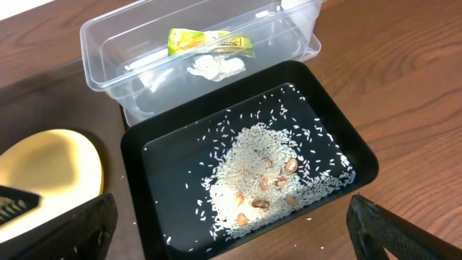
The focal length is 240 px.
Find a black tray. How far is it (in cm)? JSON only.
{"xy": [164, 152], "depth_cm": 32.7}
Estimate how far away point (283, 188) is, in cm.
28.4
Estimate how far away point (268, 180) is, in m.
0.290
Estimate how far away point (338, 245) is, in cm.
25.3
